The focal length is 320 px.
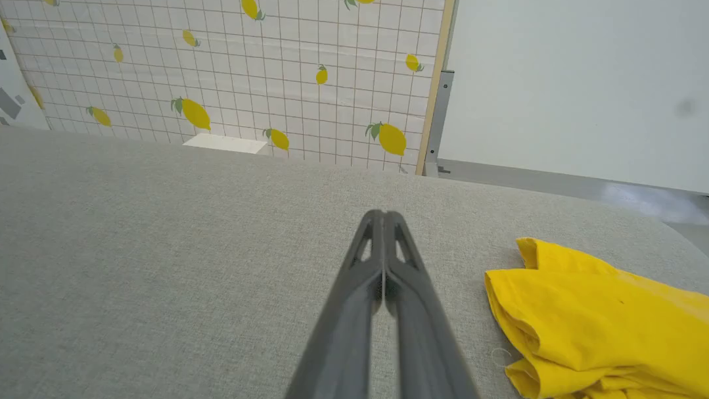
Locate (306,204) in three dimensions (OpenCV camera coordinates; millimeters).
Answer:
(-50, 6, 342)

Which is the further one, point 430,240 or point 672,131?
point 672,131

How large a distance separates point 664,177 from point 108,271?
4.687ft

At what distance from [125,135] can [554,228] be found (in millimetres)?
1226

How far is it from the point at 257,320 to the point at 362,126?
0.742 metres

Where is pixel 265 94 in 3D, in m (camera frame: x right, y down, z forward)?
(-0.247, -0.289, 0.903)

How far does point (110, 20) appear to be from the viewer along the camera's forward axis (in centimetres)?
85.7

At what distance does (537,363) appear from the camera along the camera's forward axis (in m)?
0.180

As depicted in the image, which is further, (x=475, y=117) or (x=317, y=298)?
(x=475, y=117)

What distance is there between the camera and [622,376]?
175 mm

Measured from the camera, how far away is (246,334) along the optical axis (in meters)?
0.216

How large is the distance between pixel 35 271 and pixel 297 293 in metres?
0.202

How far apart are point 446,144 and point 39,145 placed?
0.967 meters

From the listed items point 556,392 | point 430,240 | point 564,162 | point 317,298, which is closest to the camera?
point 556,392

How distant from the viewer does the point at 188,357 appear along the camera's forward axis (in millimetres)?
203

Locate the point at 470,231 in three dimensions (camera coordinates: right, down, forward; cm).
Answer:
(11.7, 3.3, 32.3)

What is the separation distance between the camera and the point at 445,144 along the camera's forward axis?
3.487 feet

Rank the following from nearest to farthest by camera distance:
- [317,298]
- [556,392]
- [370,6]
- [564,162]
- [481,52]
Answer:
[556,392] < [317,298] < [370,6] < [481,52] < [564,162]

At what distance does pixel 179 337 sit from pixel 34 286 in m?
0.126

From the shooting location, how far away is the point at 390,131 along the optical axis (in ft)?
2.947

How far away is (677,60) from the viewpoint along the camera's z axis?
81.0 cm

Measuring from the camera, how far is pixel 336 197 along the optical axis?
0.362 meters
